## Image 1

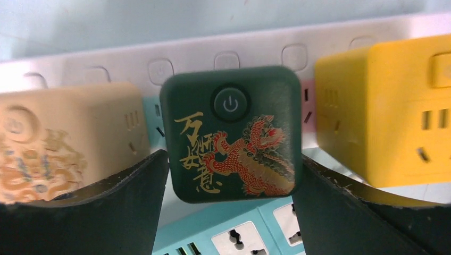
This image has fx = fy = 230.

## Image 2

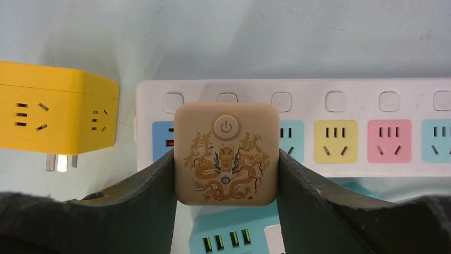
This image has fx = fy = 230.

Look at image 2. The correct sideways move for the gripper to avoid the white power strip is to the left.
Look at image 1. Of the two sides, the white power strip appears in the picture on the left.
